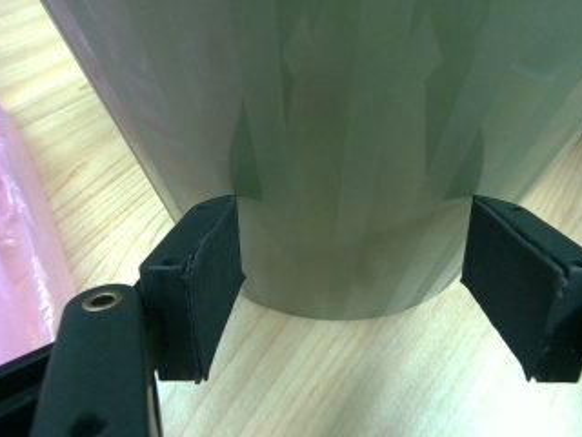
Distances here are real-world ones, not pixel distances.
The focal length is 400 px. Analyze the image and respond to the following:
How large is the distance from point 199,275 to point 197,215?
19 mm

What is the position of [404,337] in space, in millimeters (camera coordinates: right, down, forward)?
(47, 49, 158)

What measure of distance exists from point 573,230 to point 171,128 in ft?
0.638

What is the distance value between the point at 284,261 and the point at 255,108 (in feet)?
0.195

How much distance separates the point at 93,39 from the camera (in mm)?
91

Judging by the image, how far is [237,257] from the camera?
3.89 inches

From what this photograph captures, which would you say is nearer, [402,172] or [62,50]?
[402,172]

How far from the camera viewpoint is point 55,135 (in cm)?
23.8

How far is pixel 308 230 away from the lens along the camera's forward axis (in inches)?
4.60

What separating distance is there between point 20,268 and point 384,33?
0.607ft

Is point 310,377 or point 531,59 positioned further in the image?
point 310,377

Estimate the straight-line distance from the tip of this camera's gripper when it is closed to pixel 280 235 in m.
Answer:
0.023

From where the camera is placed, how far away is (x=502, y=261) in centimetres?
8.3

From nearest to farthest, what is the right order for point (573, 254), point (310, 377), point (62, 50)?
point (573, 254), point (310, 377), point (62, 50)

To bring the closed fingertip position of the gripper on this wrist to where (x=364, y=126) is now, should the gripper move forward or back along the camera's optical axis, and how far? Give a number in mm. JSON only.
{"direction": "back", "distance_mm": 27}

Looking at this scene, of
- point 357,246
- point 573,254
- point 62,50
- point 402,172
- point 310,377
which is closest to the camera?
point 573,254

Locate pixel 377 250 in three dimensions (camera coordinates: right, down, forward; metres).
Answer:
(0.027, 0.010, 0.122)

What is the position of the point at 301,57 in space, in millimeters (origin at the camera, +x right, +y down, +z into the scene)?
(2, -30, 74)

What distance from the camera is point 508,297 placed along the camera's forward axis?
0.081 m

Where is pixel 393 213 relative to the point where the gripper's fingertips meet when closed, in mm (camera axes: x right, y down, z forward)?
(10, -9, -3)

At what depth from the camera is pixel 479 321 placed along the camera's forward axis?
161 millimetres

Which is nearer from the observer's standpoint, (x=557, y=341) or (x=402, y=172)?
(x=557, y=341)

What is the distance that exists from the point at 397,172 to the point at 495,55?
34 millimetres

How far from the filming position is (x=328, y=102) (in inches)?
3.20

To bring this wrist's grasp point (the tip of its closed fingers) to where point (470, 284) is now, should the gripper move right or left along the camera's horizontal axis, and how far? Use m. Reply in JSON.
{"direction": "right", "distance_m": 0.027}

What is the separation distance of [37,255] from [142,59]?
140 millimetres

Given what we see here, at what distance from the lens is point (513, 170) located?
91 millimetres
